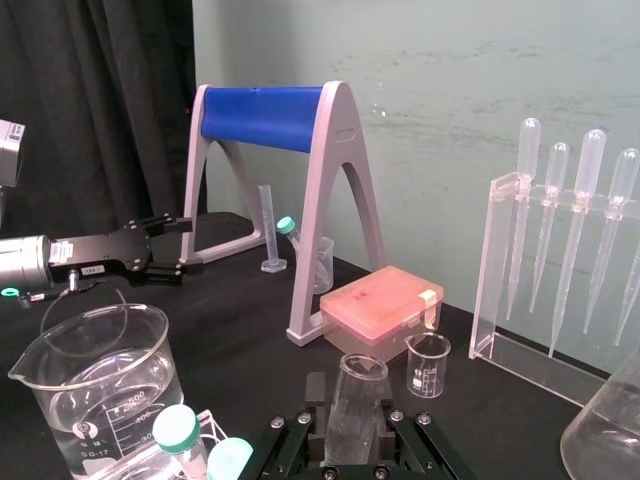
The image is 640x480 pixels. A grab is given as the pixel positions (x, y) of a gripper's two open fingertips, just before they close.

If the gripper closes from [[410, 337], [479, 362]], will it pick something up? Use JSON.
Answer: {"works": false, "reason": "misses"}

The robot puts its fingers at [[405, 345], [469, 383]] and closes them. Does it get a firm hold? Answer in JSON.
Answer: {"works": true}

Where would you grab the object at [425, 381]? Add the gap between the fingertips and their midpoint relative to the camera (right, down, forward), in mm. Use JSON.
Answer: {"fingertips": [[393, 364], [459, 373]], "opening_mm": 62, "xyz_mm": [98, 117, 376]}

